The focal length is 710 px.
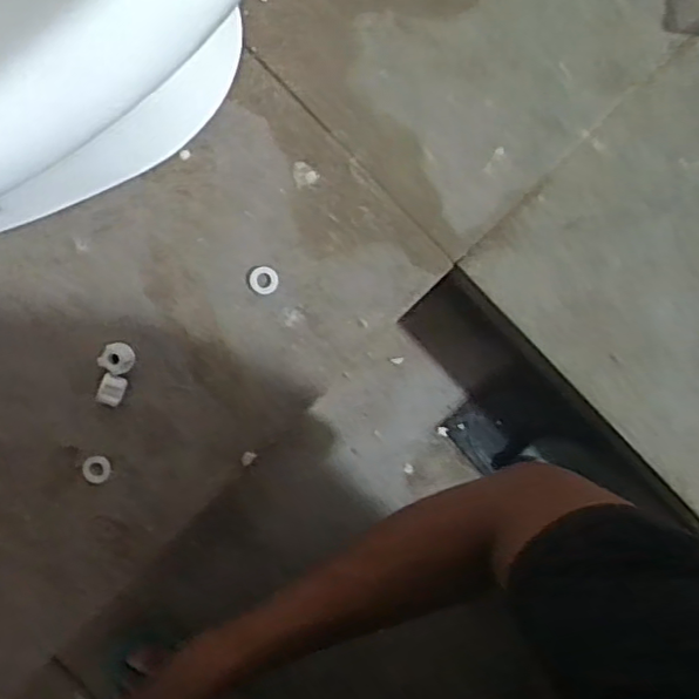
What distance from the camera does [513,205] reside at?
21.44 inches

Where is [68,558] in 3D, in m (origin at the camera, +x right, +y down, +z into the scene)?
(-0.220, 0.164, 0.558)

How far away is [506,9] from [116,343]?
37.9 cm

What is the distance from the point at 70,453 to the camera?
0.545 m

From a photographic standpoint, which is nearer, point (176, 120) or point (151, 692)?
point (176, 120)

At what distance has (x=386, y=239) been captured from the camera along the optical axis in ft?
1.755

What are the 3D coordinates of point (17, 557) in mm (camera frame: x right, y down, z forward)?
(-260, 163, 557)

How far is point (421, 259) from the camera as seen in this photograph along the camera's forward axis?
21.13 inches

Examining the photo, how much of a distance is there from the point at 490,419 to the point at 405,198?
0.220 m

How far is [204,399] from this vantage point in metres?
0.551

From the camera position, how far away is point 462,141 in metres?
0.538

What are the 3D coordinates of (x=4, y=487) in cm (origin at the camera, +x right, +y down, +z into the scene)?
(-26.7, 10.7, 55.1)

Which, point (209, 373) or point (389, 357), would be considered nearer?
point (209, 373)

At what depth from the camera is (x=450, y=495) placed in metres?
0.509

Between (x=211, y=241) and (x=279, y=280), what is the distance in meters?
0.059

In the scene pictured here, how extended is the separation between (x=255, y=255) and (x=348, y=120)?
122mm

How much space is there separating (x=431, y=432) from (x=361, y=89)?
0.979 ft

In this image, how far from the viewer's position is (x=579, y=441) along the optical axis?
2.015 feet

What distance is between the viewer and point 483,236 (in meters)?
0.541

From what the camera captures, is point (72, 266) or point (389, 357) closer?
point (72, 266)

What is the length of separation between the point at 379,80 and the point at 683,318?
0.298 metres
